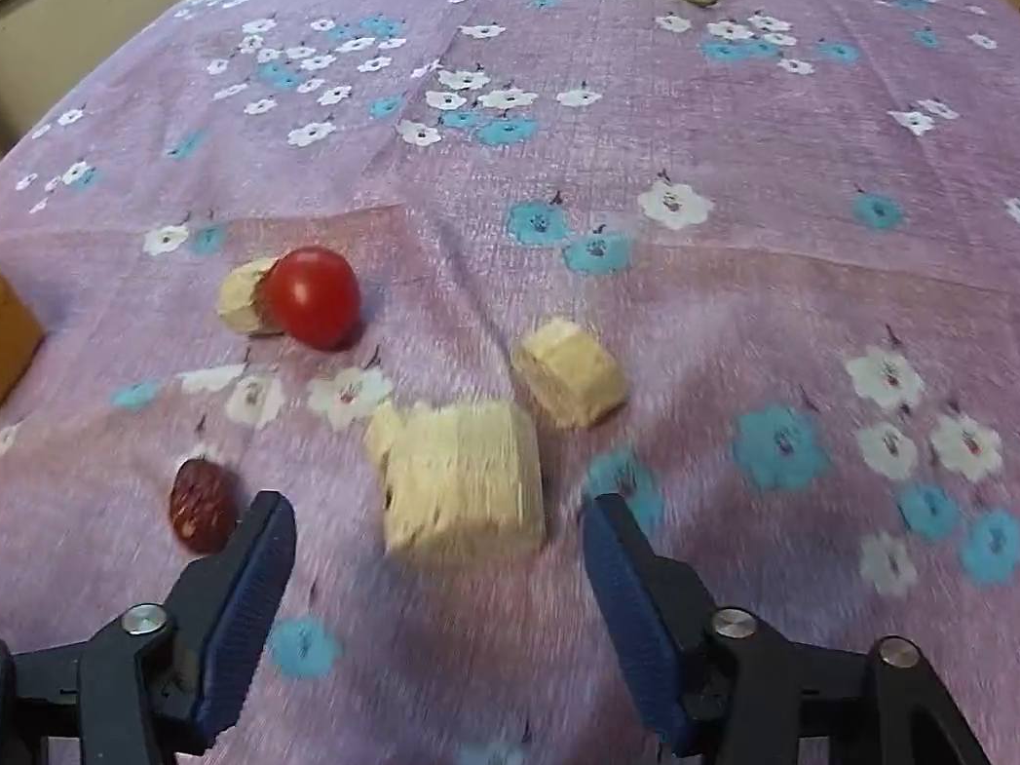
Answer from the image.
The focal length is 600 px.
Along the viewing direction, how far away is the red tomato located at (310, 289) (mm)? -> Roughly 175mm from the viewpoint.
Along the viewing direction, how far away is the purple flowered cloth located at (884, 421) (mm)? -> Roughly 132mm from the viewpoint.
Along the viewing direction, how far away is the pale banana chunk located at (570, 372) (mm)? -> Roughly 139mm from the viewpoint.
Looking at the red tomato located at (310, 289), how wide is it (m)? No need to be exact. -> Roughly 0.03m.
